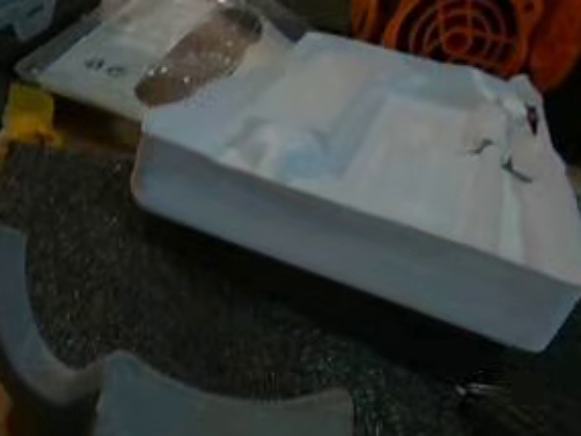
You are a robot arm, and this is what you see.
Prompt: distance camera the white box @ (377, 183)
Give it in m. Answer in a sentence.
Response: In this image, the depth of the white box @ (377, 183) is roughly 0.206 meters.

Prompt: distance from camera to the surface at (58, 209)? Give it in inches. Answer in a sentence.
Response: The camera is separated from the surface at (58, 209) by 7.7 inches.

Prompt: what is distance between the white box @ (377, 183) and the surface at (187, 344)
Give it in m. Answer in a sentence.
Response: A straight line from the white box @ (377, 183) to the surface at (187, 344) would be 0.064 meters long.

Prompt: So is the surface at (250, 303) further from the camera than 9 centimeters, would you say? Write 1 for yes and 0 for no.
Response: 1

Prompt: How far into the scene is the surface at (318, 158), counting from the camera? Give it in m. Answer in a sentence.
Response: Looking through the camera, the surface at (318, 158) is about 0.208 meters away.

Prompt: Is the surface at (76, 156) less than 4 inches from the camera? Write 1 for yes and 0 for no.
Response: 0

